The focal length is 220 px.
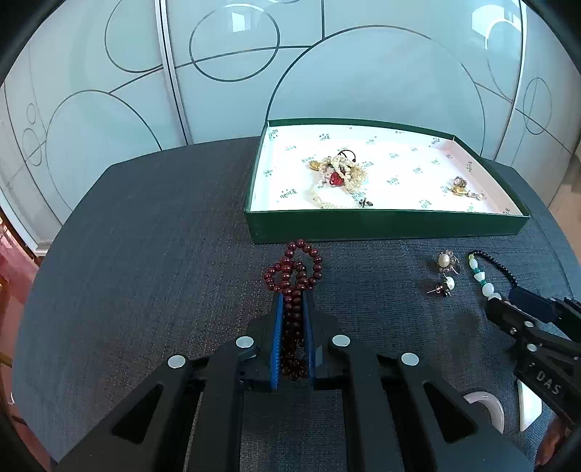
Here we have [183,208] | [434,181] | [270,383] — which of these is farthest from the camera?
[434,181]

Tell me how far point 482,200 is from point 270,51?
1.263 feet

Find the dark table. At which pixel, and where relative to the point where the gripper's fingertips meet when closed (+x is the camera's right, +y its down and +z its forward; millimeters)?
(163, 236), offset (-128, -41, 64)

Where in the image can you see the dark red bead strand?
[294, 271]

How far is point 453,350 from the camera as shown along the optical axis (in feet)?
0.370

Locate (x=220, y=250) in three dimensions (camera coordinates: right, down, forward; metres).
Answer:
(-0.060, 0.007, 0.181)

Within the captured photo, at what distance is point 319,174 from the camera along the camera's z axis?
0.246m

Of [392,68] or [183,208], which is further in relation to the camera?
[392,68]

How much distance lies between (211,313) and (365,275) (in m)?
0.115

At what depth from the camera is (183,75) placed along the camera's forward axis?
26.9cm

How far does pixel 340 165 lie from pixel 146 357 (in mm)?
257

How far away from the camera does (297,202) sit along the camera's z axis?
0.214 m

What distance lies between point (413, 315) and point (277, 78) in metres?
0.374

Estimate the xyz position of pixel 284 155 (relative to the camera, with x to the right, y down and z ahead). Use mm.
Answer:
(-11, -116, 281)

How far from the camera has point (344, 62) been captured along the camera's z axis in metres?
0.266

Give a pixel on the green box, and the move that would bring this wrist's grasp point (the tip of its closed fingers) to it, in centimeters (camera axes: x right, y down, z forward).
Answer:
[384,223], offset (7.2, -4.9, 3.3)

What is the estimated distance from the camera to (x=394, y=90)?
29.4cm

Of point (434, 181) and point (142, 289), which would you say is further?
point (434, 181)

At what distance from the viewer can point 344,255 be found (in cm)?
17.3

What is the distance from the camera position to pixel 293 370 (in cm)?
9.9
